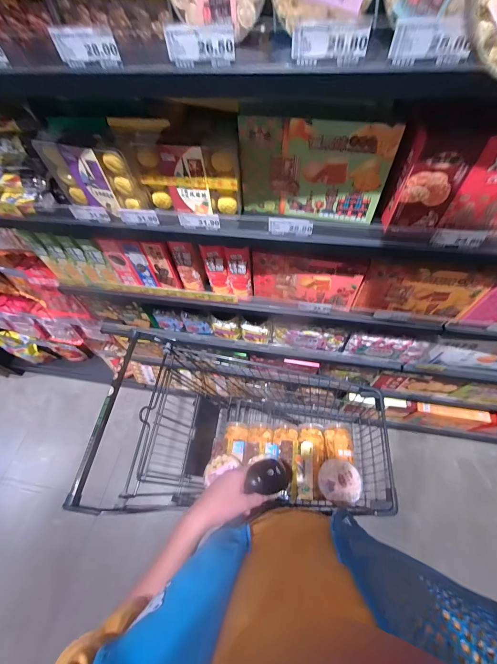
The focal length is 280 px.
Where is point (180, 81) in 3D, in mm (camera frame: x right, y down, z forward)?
(-132, -487, 545)

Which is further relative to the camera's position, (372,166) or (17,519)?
(17,519)

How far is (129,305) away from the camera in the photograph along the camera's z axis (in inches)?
39.99

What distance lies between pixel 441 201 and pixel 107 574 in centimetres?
225.7

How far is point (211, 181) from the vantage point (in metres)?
0.58

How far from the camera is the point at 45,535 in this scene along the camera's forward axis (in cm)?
162.6

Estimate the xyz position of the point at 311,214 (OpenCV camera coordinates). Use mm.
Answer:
(138, -258, 616)

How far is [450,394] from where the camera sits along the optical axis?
118.9 centimetres

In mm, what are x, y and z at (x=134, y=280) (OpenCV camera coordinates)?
(-352, -160, 863)

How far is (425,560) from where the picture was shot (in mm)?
1360

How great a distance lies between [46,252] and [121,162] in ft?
1.53

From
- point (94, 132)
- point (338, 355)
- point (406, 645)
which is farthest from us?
point (338, 355)

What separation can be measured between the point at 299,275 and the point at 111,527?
71.59 inches

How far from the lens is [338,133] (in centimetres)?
48.1

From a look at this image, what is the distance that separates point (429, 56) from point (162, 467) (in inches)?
71.45

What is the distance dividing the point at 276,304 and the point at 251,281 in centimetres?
10.7

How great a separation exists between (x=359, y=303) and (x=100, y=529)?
188.6 centimetres

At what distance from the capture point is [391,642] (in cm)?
23.1

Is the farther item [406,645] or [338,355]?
[338,355]

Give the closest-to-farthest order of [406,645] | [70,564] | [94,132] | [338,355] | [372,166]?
1. [406,645]
2. [372,166]
3. [94,132]
4. [338,355]
5. [70,564]

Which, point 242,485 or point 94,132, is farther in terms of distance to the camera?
point 94,132

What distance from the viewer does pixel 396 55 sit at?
0.34 metres

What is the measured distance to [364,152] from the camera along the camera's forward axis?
0.49 metres
